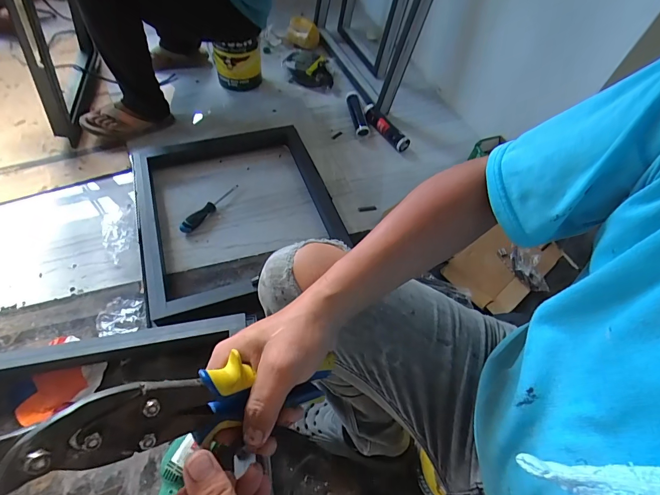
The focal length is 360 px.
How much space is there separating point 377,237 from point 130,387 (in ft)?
0.717

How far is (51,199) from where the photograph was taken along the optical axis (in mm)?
950

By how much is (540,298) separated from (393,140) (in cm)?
66.5

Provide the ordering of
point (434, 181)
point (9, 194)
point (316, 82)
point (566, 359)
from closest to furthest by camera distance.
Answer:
point (566, 359) < point (434, 181) < point (9, 194) < point (316, 82)

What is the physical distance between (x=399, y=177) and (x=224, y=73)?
746 mm

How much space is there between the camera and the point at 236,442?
0.249m

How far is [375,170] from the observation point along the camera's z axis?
1155mm

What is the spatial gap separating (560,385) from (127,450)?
1.012 ft

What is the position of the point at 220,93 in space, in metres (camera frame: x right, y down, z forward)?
(-0.433, -0.607, 1.417)

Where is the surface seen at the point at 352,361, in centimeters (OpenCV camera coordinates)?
(2.6, 13.1, 41.2)

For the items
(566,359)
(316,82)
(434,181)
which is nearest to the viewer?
(566,359)

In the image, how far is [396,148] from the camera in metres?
1.199

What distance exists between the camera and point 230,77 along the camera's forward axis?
1315mm

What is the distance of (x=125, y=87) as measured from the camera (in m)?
1.031

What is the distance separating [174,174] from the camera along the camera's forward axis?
1.065 metres

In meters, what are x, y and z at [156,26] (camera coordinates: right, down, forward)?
(-0.580, -0.740, 1.204)

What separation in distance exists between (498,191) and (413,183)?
855mm

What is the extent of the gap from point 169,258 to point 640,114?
91.9 cm

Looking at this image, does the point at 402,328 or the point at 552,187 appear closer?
the point at 552,187

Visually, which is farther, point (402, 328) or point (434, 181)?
point (402, 328)

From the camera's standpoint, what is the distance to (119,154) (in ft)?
3.561

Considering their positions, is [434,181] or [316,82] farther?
[316,82]

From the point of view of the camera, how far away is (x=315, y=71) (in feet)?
4.498
